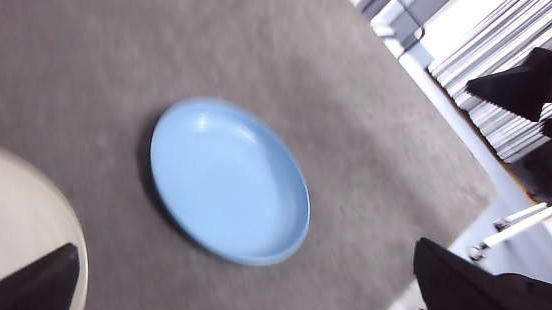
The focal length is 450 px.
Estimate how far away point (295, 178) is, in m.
0.554
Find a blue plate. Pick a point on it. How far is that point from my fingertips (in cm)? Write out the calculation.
Where the fingertips would meet: pixel (252, 253), depth ~ 12.3 cm
Blue plate: pixel (228, 179), depth ~ 50.9 cm
Ahead = object depth - fingertip depth = 50.9 - 12.3 = 38.6 cm
Right of the fingertips ~ -2.4 cm
Down from the fingertips ~ 1.0 cm
Total distance = sqrt(ahead**2 + right**2 + down**2) = sqrt(38.6**2 + (-2.4)**2 + 1.0**2) = 38.7 cm
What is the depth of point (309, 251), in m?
0.525
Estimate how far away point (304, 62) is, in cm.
78.1
